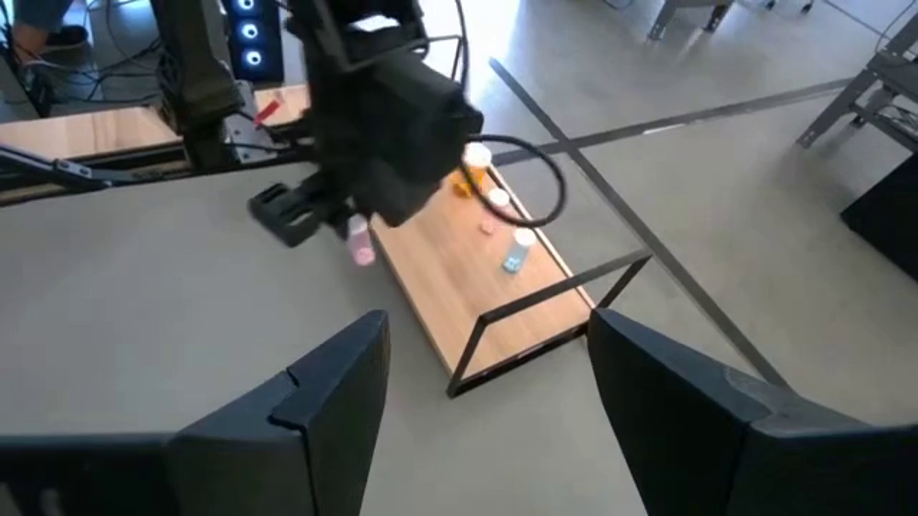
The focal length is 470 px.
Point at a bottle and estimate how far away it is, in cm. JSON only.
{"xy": [524, 235], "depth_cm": 55.6}
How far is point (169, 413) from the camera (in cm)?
46.2
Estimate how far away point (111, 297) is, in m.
0.523
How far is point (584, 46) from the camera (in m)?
2.897
